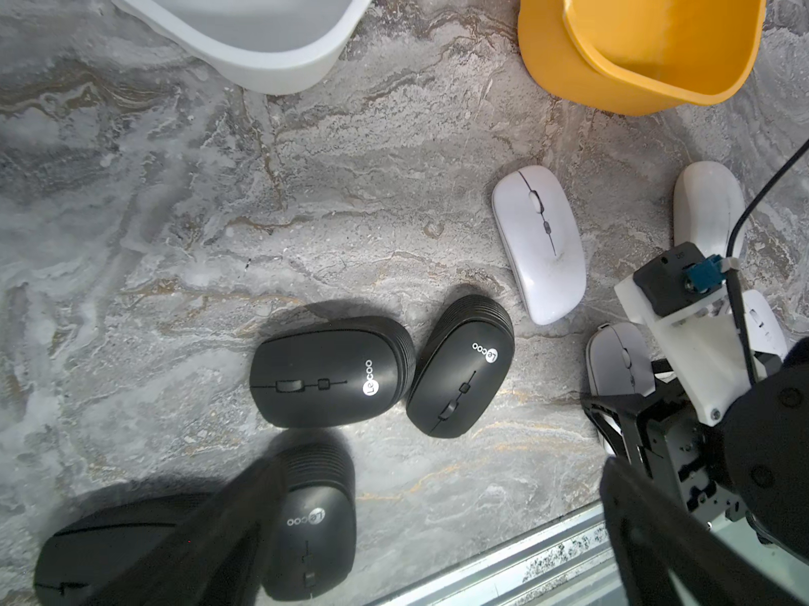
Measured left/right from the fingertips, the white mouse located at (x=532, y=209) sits 6.1 cm to the right.
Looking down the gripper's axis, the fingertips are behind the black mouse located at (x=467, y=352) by 11.8 cm.
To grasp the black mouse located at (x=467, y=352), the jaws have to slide right.
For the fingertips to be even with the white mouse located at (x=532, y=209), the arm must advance 17.0 cm.
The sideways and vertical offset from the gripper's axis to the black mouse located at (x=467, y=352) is 1.5 cm to the right and 4.5 cm down.
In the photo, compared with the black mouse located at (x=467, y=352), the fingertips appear lower.
